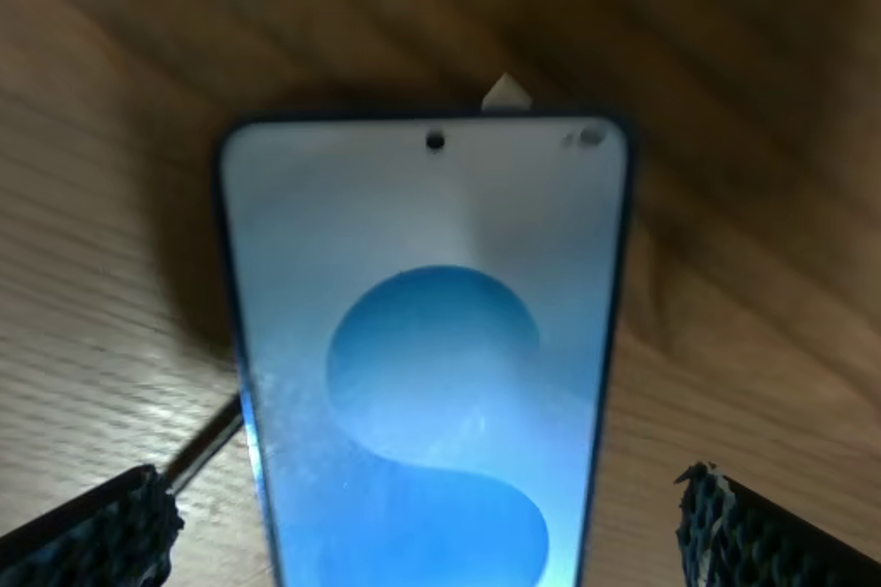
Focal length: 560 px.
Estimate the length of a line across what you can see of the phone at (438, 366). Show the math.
Physical size ~ 6.6 cm
Endpoints: (241, 366), (607, 366)
Size in the image = 607 - 241 = 366 px
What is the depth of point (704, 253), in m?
0.120
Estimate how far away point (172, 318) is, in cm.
10.6
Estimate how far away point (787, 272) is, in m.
0.124
